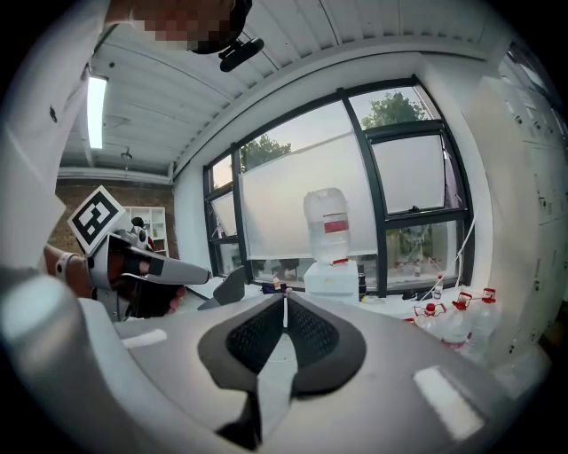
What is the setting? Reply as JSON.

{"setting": "indoor room with large dark-framed windows and a white ceiling"}

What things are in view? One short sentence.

A gripper, a second device with a black-and-white square marker, a large upturned water bottle on a white base, several clear bottles with red tops, windows and a ceiling light are in view.

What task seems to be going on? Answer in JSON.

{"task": "unclear; a person seems to be using hand-held grippers, which aren't clearly holding anything"}

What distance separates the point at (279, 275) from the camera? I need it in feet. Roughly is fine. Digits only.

5

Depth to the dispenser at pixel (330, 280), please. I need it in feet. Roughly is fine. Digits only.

2

